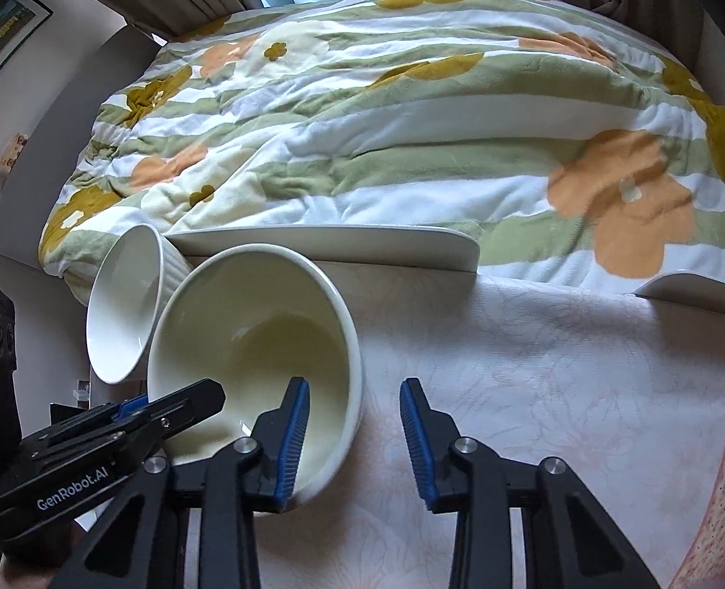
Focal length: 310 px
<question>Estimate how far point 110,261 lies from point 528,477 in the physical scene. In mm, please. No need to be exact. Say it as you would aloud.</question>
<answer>two hundred eighty-two millimetres</answer>
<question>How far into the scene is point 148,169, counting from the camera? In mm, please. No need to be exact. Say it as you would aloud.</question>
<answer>five hundred eighty millimetres</answer>
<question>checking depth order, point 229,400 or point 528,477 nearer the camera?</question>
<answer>point 528,477</answer>
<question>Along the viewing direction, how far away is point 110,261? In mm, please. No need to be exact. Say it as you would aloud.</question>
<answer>one hundred eighty millimetres</answer>
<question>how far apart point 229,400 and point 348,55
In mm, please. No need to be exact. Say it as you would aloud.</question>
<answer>six hundred eighty-three millimetres</answer>
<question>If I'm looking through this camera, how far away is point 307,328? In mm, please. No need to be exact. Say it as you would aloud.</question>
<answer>one hundred sixty millimetres</answer>
